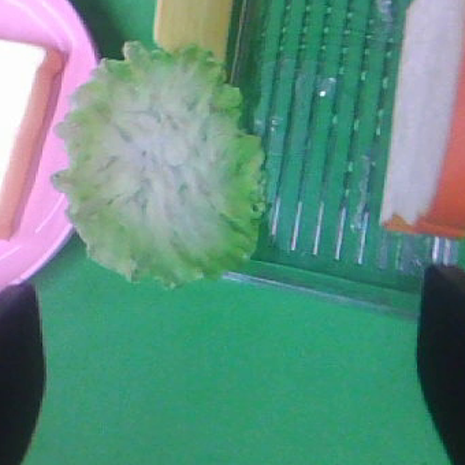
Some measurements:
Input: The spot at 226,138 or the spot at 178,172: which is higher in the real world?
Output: spot at 178,172
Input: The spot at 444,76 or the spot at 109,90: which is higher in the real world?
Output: spot at 444,76
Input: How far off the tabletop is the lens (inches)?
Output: 14
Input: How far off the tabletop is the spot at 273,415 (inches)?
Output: 0
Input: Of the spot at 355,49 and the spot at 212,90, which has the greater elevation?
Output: spot at 212,90
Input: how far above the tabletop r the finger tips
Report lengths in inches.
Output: 9
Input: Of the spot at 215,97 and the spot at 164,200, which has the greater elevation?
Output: spot at 164,200
